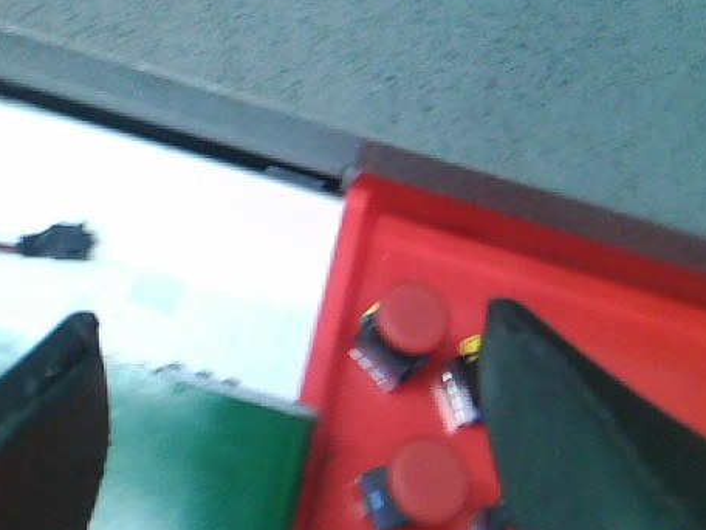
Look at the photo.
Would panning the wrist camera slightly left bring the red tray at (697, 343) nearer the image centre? no
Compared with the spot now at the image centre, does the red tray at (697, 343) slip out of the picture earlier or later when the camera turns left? earlier
